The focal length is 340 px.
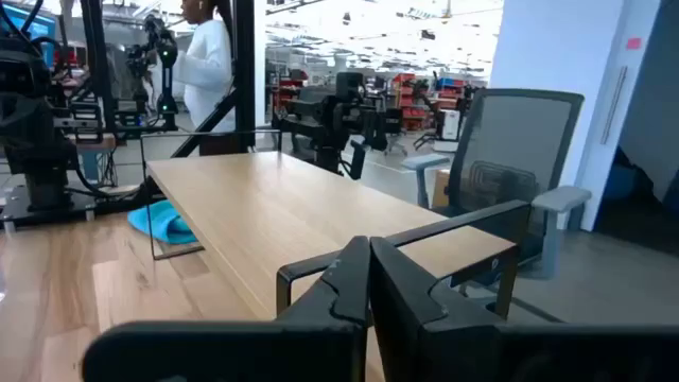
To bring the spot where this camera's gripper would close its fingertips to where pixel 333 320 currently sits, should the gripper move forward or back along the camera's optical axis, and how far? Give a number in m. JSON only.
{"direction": "back", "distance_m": 0.051}

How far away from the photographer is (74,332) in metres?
0.354

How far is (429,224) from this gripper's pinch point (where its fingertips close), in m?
0.229

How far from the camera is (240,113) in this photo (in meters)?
0.742

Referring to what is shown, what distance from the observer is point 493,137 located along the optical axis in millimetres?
1017

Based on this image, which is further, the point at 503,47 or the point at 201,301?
the point at 503,47

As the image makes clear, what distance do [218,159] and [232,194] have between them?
0.519 feet

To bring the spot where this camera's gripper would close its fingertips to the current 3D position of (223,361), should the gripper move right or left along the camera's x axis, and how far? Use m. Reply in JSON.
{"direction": "left", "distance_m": 0.022}

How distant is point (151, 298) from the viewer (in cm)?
41.9

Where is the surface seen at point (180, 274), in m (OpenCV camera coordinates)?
(-0.224, 0.112, 0.475)

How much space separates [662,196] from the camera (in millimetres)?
2750

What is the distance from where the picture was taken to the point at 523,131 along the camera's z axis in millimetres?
956

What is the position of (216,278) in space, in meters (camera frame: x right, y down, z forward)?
(-0.172, 0.117, 0.471)

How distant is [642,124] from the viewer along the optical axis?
2.627 metres

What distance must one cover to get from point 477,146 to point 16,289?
1.067m

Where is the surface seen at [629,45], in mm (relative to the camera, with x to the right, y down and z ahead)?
(1747, -901, 2061)

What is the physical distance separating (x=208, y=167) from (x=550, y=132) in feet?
2.851

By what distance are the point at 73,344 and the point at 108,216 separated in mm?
357

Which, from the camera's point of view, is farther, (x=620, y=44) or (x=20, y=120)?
(x=620, y=44)

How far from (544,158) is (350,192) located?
0.749 meters

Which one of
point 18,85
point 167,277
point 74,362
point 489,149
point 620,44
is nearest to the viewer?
point 74,362

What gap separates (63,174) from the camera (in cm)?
60.4

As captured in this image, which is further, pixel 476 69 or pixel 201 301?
pixel 476 69

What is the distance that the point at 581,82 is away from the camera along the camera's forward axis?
211.5cm

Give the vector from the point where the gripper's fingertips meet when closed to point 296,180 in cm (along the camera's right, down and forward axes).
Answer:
(-6.7, -3.5, 32.4)

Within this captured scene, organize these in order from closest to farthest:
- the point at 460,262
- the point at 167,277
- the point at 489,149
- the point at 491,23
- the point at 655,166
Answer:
the point at 460,262
the point at 167,277
the point at 489,149
the point at 655,166
the point at 491,23

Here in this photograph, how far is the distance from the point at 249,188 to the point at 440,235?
0.218m
